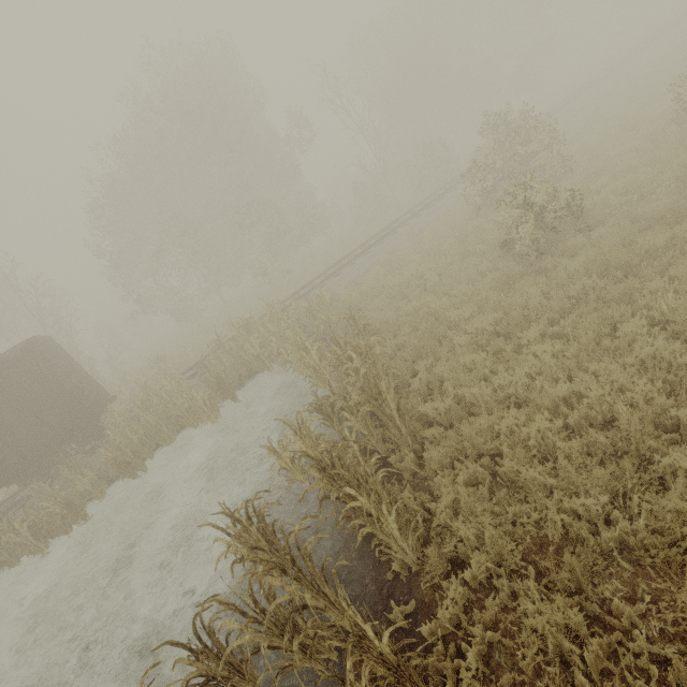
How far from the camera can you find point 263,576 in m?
5.57

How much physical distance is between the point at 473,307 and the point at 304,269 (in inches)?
710

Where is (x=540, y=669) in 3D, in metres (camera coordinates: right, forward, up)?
(1.96, 3.41, -3.23)

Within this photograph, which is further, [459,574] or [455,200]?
[455,200]

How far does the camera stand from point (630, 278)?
252 inches

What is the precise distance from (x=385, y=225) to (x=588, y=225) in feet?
49.4

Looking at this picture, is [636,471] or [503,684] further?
[636,471]

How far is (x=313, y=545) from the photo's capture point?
6020mm

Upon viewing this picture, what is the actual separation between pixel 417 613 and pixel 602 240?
829 cm

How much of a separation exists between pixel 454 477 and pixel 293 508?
352 centimetres

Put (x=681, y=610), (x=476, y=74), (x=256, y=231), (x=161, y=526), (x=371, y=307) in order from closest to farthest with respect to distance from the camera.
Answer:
(x=681, y=610)
(x=161, y=526)
(x=371, y=307)
(x=256, y=231)
(x=476, y=74)

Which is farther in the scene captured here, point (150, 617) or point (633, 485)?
point (150, 617)

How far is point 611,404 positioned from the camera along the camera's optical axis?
16.1 ft

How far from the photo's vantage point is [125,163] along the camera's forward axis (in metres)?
22.3

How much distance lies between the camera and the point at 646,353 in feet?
16.4

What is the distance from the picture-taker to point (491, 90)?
33.4 metres

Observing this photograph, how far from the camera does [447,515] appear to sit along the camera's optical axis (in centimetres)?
486

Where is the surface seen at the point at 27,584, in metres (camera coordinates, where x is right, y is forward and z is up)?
(-9.55, 10.38, -7.28)

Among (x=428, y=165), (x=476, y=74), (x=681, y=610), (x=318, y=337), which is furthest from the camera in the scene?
(x=476, y=74)

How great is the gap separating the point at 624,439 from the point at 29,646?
12888mm

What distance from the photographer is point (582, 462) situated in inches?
171
